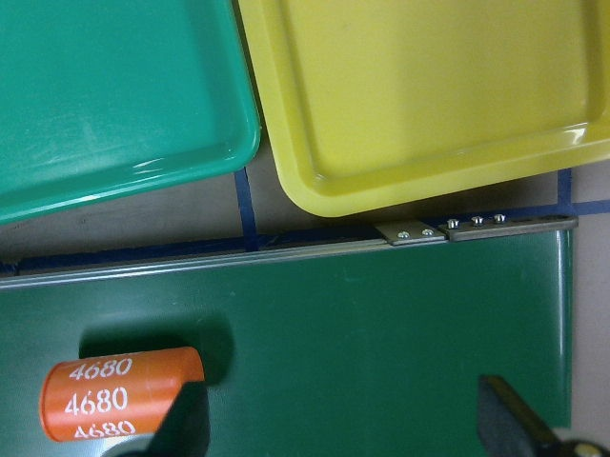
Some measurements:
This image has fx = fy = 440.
Question: how far away is the orange cylinder from the gripper's fingertips in x, y and z? use cm and camera axes x right, y down, z forward, measuring from the fingertips.
Answer: (-12.2, 3.7, 9.0)

